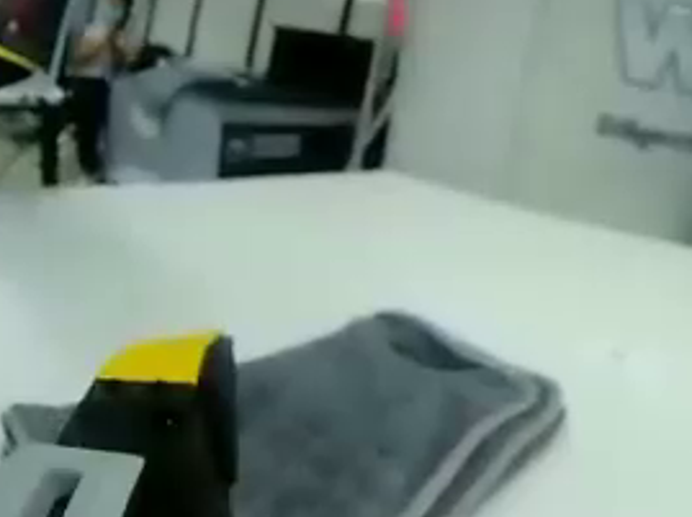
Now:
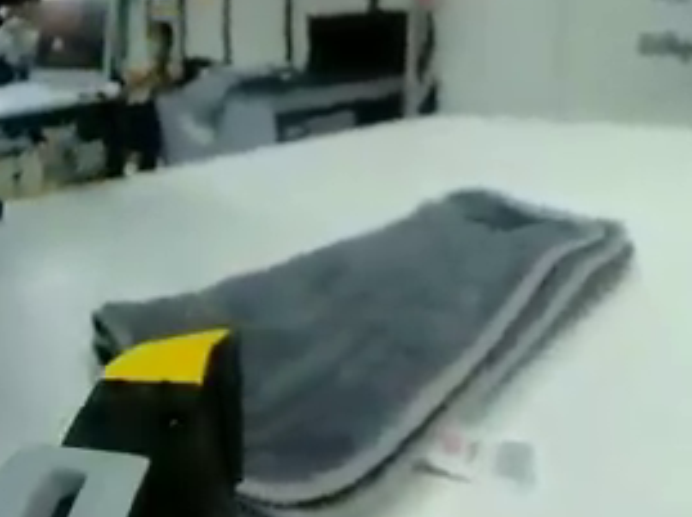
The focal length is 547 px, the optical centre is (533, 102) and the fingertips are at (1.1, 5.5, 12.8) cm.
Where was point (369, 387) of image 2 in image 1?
out of view
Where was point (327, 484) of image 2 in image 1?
out of view
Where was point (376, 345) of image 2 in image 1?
out of view
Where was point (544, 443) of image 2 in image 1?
out of view
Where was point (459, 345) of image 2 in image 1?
out of view
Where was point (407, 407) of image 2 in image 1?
out of view
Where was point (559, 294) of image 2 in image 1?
[483, 474]
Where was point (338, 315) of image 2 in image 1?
[264, 460]
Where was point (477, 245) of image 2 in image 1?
[406, 391]
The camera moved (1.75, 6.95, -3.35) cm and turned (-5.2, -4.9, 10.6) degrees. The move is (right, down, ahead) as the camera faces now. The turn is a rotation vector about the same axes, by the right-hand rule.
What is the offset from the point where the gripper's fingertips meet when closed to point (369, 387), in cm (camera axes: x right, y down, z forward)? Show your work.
Same point in image 1: out of view, so can't triangulate
Depth ≈ 19.4 cm
Right of the camera ≈ -6.7 cm
Down from the camera ≈ 11.6 cm
From the fingertips = (right, down, depth) - fingertips = (-6.7, 11.6, 19.4) - (1.1, 5.5, 12.8) = (-7.8, 6.1, 6.6) cm
Would the fingertips close on that exact spot? no
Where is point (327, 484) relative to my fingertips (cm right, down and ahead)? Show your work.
Same point in image 1: out of view, so can't triangulate
Depth ≈ 14.0 cm
Right of the camera ≈ -6.9 cm
Down from the camera ≈ 12.8 cm
From the fingertips = (right, down, depth) - fingertips = (-6.9, 12.8, 14.0) - (1.1, 5.5, 12.8) = (-8.0, 7.3, 1.2) cm
Would the fingertips close on that exact spot? no
